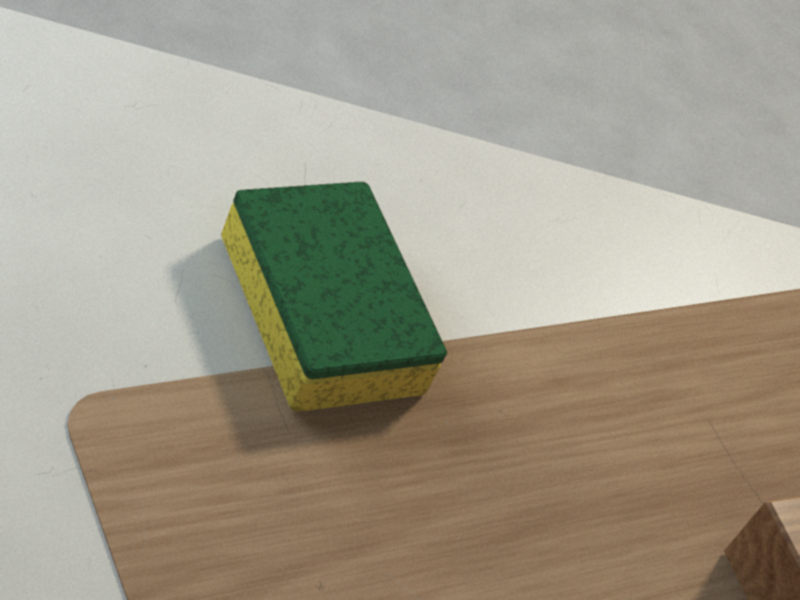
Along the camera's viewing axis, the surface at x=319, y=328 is 0.627 meters out.
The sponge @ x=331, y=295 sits 0.639 meters from the camera.
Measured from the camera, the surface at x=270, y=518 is 0.601 meters away.
